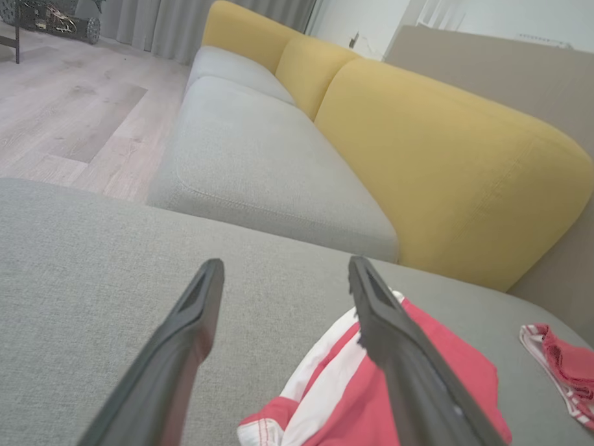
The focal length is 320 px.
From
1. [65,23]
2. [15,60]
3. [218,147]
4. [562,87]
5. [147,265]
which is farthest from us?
[65,23]

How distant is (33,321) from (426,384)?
0.925ft

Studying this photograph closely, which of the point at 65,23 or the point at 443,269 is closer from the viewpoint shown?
the point at 443,269

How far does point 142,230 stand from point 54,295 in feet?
0.420

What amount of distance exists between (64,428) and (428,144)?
87.1cm

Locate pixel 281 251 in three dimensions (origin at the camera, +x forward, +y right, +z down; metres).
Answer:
(0.436, -0.022, 0.040)

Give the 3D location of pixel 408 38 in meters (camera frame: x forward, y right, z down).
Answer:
(1.617, 0.553, -0.913)

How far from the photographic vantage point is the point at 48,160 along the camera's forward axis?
3.370ft

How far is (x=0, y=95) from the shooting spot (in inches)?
49.55

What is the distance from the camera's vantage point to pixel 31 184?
15.09 inches

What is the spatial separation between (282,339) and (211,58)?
6.593ft

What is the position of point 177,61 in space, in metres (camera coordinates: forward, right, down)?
(3.281, -1.237, -1.665)

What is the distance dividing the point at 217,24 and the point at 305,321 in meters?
2.832

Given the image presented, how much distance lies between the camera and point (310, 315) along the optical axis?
33.9cm

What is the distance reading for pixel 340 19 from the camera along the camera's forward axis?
250.9 cm

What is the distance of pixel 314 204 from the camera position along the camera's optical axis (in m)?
0.681

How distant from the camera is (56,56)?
1.981m

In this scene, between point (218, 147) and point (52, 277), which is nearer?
point (52, 277)

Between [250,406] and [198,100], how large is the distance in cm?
102.3

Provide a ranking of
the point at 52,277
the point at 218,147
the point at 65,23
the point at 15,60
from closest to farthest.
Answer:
the point at 52,277 < the point at 218,147 < the point at 15,60 < the point at 65,23

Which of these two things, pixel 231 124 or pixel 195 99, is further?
pixel 195 99

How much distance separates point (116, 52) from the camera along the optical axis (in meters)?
2.668

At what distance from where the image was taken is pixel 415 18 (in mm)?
1681
